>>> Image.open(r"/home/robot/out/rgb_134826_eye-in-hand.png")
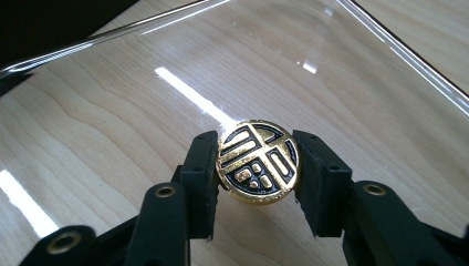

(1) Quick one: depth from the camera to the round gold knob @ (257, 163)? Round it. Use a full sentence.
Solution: The round gold knob @ (257, 163) has a depth from the camera of 9 centimetres.
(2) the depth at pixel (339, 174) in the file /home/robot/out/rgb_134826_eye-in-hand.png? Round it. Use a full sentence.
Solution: From where the picture was taken, pixel (339, 174) in the file /home/robot/out/rgb_134826_eye-in-hand.png is about 7 centimetres away.
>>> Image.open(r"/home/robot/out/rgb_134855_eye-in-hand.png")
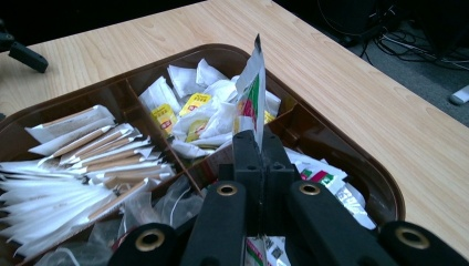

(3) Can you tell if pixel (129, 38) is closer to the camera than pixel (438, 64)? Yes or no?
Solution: Yes.
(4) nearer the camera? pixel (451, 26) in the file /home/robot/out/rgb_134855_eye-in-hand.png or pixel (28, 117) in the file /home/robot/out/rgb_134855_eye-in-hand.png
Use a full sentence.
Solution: Of the two, pixel (451, 26) in the file /home/robot/out/rgb_134855_eye-in-hand.png and pixel (28, 117) in the file /home/robot/out/rgb_134855_eye-in-hand.png, the one nearest the camera is pixel (28, 117) in the file /home/robot/out/rgb_134855_eye-in-hand.png.
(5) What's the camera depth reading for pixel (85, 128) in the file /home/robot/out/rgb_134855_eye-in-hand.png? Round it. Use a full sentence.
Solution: In camera coordinates, pixel (85, 128) in the file /home/robot/out/rgb_134855_eye-in-hand.png has a depth of 22 centimetres.
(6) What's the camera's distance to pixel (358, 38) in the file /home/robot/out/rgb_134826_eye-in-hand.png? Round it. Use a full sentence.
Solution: Looking through the camera, pixel (358, 38) in the file /home/robot/out/rgb_134826_eye-in-hand.png is about 18 centimetres away.
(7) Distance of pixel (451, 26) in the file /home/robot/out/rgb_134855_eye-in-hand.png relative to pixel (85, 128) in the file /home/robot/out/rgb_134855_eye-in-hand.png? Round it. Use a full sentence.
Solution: The vector from pixel (85, 128) in the file /home/robot/out/rgb_134855_eye-in-hand.png to pixel (451, 26) in the file /home/robot/out/rgb_134855_eye-in-hand.png has a length of 179 centimetres.
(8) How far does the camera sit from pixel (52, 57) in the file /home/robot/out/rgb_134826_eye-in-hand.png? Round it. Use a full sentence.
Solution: From the look of it, pixel (52, 57) in the file /home/robot/out/rgb_134826_eye-in-hand.png is 17 centimetres from the camera.
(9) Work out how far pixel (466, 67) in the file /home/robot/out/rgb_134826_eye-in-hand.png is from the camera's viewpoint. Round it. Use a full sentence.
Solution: The camera sees pixel (466, 67) in the file /home/robot/out/rgb_134826_eye-in-hand.png at a depth of 17 centimetres.
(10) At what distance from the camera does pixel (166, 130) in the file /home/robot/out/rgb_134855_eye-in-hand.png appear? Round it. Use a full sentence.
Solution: Seen from the camera, pixel (166, 130) in the file /home/robot/out/rgb_134855_eye-in-hand.png lies at a depth of 24 centimetres.
